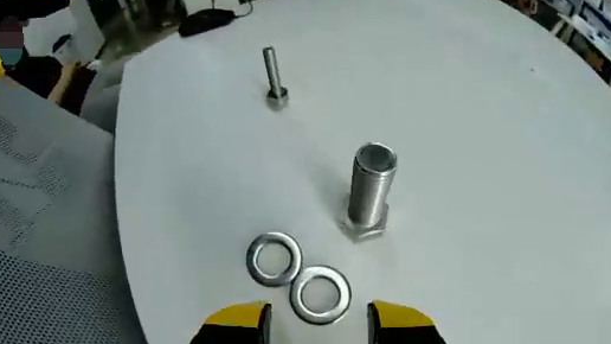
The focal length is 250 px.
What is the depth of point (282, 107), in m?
0.219
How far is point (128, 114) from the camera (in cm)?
25.2
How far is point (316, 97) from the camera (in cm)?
22.2
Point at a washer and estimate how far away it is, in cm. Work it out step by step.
Location: (312, 272)
Edges: (290, 295), (351, 295)
Apparent span = 351 - 290 = 61 px
Physical span ≈ 3.5 cm
Distance = focal length · physical span / apparent span = 250 · 3.5 / 61 = 14.3 cm
